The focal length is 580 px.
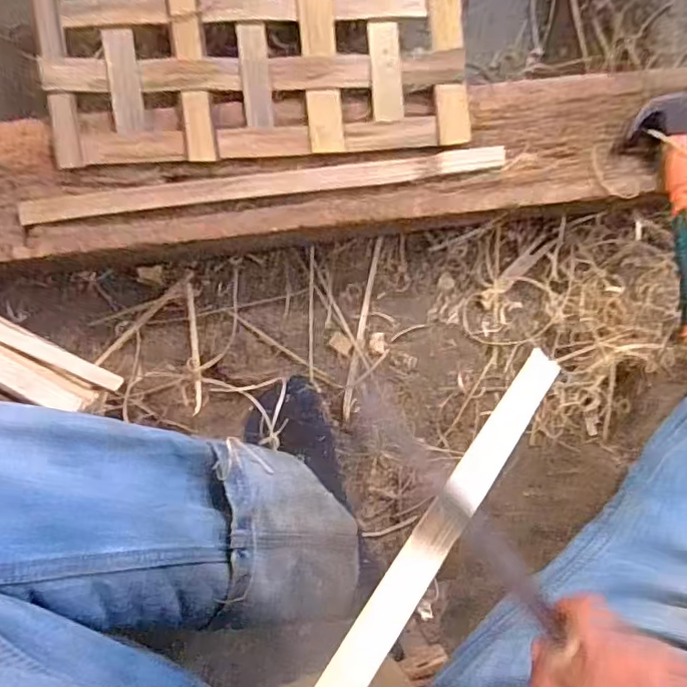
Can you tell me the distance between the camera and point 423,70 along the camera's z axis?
0.564 metres

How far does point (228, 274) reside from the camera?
57.2cm

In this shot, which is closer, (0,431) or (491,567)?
(0,431)

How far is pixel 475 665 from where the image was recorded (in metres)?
0.361

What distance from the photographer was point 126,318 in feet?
1.841

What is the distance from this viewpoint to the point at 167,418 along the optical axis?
0.548 m

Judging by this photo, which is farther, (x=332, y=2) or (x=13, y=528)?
(x=332, y=2)

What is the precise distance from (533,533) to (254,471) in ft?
1.054

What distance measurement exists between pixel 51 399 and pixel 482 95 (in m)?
0.458

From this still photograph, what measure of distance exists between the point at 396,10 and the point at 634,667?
21.37 inches

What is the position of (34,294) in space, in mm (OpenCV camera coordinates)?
(-282, -36, 551)

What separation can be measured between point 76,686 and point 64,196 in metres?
0.398

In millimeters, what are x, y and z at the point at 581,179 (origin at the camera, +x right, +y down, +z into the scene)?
(218, -140, 575)

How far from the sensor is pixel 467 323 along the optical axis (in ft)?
1.955

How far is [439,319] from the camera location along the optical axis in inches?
23.39

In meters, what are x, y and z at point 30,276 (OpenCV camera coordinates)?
(-0.281, -0.052, 0.545)

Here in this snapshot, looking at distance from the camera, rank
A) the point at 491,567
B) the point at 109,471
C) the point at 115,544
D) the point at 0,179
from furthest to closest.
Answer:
the point at 491,567 > the point at 0,179 > the point at 109,471 > the point at 115,544

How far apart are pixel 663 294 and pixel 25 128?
0.607 metres

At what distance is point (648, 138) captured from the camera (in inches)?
22.84

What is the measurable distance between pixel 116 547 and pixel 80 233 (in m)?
0.295

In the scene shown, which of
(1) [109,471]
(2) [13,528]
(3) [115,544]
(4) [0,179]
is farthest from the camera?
(4) [0,179]

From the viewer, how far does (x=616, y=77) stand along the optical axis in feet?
1.959

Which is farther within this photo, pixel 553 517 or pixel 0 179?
pixel 553 517
